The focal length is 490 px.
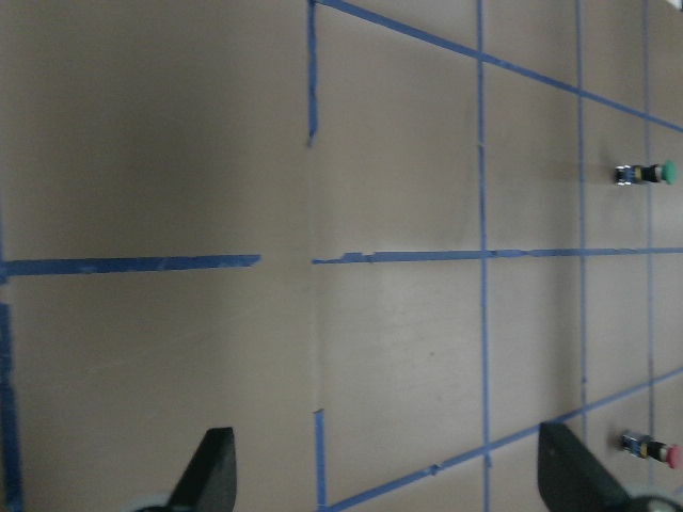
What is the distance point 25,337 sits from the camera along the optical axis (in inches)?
12.77

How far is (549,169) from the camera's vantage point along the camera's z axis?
68.9 cm

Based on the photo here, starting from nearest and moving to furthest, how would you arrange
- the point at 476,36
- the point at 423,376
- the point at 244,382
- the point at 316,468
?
the point at 244,382 → the point at 316,468 → the point at 423,376 → the point at 476,36

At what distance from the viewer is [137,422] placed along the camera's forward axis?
0.368 m

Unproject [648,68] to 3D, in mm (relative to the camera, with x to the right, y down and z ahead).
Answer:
(534, -333, 866)

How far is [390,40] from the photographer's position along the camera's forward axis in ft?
1.660

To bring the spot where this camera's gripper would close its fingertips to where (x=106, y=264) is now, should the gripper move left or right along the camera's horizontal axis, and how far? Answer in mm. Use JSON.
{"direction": "left", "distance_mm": 182}

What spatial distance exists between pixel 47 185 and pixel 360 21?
319 mm

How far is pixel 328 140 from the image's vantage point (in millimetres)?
464

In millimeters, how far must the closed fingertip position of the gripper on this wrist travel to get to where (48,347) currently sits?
273

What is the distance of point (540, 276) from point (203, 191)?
487 millimetres

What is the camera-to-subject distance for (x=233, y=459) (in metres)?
0.144

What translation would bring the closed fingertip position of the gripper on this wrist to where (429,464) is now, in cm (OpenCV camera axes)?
(8.4, 17.6, 39.8)

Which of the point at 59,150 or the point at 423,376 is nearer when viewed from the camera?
the point at 59,150

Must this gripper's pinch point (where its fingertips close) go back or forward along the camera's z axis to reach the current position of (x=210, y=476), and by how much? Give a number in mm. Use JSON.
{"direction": "back", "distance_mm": 40}

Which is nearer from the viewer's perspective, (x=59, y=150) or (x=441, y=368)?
(x=59, y=150)

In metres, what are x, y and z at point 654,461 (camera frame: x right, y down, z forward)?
(0.577, 0.379, 0.917)

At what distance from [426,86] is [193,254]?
0.316 m

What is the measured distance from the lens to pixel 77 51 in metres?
0.337

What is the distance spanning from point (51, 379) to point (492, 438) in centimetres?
50.6

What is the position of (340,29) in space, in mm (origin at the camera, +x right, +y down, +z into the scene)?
(-3, -217, 469)

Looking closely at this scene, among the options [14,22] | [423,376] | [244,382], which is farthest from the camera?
[423,376]

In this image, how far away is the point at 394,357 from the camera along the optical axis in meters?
0.522

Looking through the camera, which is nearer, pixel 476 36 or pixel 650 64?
pixel 476 36

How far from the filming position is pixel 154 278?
14.66 inches

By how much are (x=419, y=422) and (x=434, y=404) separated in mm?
28

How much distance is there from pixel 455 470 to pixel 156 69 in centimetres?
52.4
